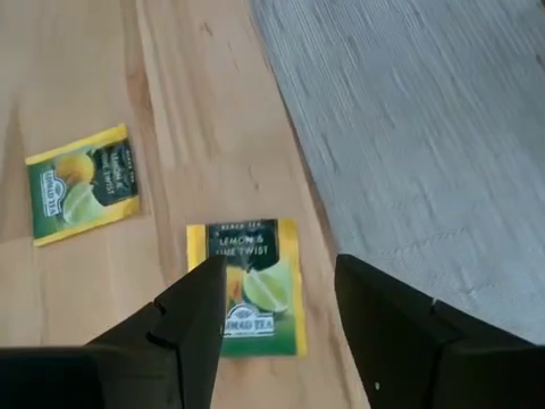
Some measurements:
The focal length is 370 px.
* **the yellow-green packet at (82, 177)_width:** 75 mm
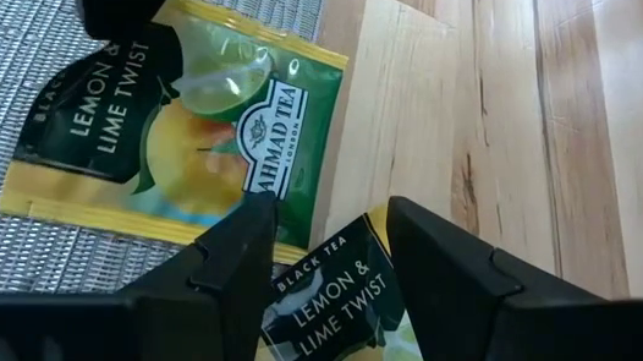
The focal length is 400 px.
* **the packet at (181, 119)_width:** 67 mm
